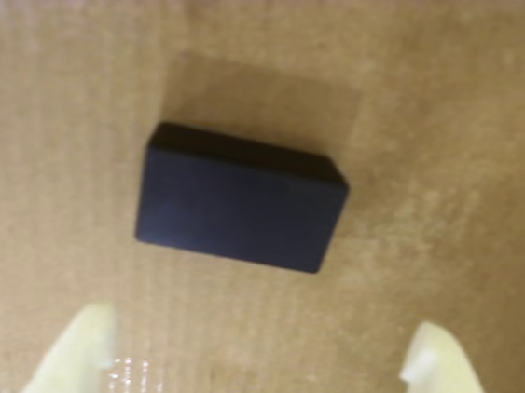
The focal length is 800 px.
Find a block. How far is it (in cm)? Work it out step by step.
Location: (240, 197)
Edges: (143, 179), (338, 217)
Size in pixels = √((338 − 143)² + (217 − 179)²) = 199 px
Physical size ≈ 3.4 cm
Distance = focal length × physical size / size in pixels = 800 × 3.4 / 199 = 13.7 cm
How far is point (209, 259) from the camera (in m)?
0.16
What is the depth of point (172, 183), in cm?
13.0
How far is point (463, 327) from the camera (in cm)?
17.9
